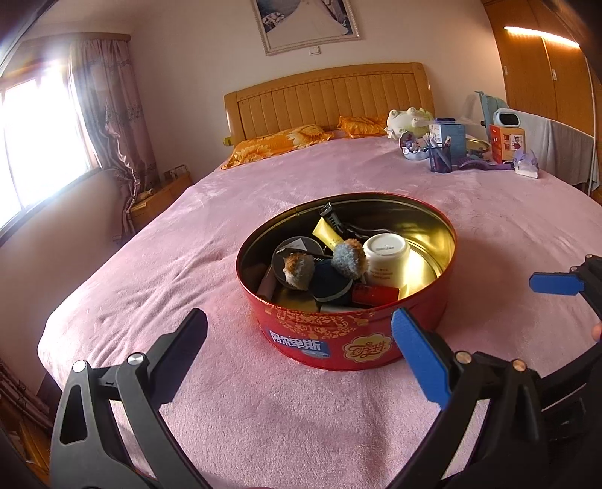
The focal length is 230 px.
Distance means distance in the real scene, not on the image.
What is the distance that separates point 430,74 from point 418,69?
14.7cm

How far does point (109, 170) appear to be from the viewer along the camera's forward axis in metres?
1.465

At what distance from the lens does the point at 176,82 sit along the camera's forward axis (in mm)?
1614

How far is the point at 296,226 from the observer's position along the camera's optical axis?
0.385 meters

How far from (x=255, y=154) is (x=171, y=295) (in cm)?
127.5

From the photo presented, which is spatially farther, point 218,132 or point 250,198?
point 218,132

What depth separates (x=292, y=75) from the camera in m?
1.550

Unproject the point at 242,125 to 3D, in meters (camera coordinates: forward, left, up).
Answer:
(1.778, 0.491, 1.054)

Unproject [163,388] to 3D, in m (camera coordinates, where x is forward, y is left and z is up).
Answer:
(0.062, 0.050, -0.052)

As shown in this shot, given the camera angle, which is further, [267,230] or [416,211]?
[267,230]

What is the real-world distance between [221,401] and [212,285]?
23.2 centimetres

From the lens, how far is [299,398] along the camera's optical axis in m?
0.176

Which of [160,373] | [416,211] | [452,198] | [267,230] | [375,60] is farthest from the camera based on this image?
[375,60]

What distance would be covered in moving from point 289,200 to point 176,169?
6.917 feet

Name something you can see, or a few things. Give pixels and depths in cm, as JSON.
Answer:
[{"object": "yellow tube", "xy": [327, 233], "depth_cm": 32.2}, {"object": "blue pen cup", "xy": [437, 160], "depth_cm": 64.7}, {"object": "round red tin", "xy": [331, 340], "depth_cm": 17.8}, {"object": "white jar", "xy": [386, 258], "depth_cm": 24.4}, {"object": "plush frog", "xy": [408, 120], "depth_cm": 108.9}, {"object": "nightstand", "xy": [158, 196], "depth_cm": 162.3}]

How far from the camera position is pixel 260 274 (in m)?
0.333

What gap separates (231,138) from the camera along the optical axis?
6.360ft

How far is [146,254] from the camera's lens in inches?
23.10
